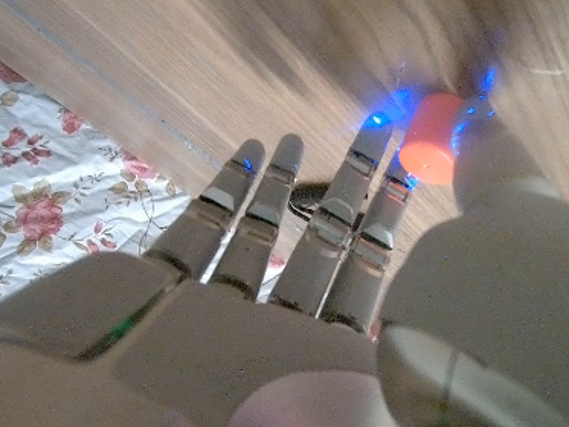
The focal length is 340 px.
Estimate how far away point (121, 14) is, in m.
0.210
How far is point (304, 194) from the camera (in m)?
0.288
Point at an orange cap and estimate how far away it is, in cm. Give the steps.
Pixel: (427, 157)
Edge pixels: (424, 182), (436, 93)
Apparent span = √((436 − 424)² + (182 − 93)²) = 90 px
True span ≈ 3.3 cm
Depth = focal length × true span / apparent span = 340 × 3.3 / 90 = 12.5 cm
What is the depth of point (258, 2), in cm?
14.6
